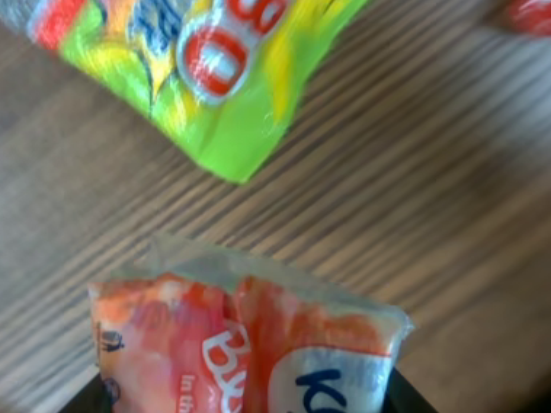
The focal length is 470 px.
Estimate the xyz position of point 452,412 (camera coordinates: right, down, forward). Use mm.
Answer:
(94, 110, 252)

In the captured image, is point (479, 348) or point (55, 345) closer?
point (55, 345)

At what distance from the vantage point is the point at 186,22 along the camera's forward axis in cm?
13.3

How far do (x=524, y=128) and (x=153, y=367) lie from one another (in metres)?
0.184

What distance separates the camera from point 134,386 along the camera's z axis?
0.074 m

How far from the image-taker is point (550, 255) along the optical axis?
22.8 cm

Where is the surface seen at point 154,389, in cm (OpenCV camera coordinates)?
(-1.9, 2.9, 7.4)

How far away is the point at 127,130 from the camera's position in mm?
160

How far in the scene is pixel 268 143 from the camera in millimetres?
165

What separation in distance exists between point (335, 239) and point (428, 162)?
0.159 ft

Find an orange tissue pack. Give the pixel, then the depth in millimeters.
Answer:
[227, 357], 74 millimeters

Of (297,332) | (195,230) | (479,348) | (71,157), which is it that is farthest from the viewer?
(479,348)

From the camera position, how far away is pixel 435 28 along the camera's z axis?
175 millimetres

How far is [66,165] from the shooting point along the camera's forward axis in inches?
6.26

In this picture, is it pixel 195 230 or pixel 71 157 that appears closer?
pixel 71 157

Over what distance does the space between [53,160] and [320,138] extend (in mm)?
95

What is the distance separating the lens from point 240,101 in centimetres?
14.9

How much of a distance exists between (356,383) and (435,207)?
0.479 ft
